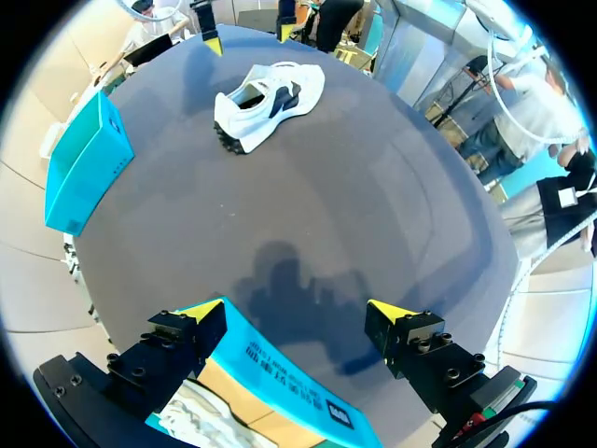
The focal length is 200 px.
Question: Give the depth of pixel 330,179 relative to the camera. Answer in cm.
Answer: about 34.3 centimetres

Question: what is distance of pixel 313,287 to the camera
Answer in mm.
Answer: about 301 millimetres

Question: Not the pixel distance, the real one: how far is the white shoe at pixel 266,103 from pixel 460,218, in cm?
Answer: about 47.5 centimetres

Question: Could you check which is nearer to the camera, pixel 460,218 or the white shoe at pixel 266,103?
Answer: the white shoe at pixel 266,103

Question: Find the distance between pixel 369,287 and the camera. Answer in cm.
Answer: about 30.5 centimetres

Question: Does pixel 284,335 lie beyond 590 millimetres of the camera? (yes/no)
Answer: no

